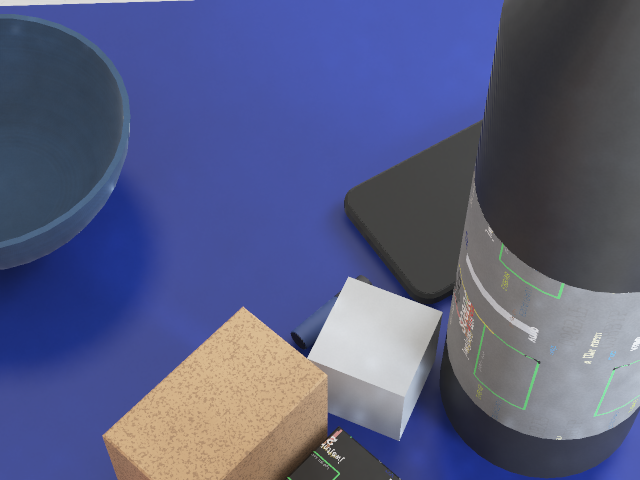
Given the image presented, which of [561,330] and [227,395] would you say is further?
[227,395]

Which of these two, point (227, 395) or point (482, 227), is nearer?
point (482, 227)

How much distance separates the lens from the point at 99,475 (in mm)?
537

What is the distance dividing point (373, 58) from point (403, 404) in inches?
8.78

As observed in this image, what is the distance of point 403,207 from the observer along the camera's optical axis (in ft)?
1.98

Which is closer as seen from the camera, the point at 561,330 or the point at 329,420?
the point at 561,330

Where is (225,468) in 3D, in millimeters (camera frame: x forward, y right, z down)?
(465, -35, 85)

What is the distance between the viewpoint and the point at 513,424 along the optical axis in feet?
1.65

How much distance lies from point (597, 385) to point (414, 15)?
28.7 cm

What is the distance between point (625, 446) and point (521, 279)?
159 millimetres

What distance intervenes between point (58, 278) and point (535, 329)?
25.1cm

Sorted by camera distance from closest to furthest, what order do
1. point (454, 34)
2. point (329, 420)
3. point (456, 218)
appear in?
1. point (329, 420)
2. point (456, 218)
3. point (454, 34)

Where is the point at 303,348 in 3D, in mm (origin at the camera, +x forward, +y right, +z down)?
(567, -7, 49)

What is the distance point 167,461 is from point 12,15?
0.25 meters

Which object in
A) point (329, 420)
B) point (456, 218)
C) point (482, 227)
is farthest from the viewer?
point (456, 218)

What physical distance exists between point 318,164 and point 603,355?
8.86 inches

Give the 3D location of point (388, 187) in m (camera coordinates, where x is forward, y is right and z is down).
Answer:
(0.610, 0.033, -0.026)

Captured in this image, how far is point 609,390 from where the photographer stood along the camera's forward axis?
46.9 centimetres

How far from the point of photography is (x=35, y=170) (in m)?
0.62

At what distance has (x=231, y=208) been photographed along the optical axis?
0.61m

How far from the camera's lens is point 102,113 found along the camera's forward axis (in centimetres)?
60.8

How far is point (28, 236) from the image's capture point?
0.54 m

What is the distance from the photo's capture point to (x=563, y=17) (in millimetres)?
342
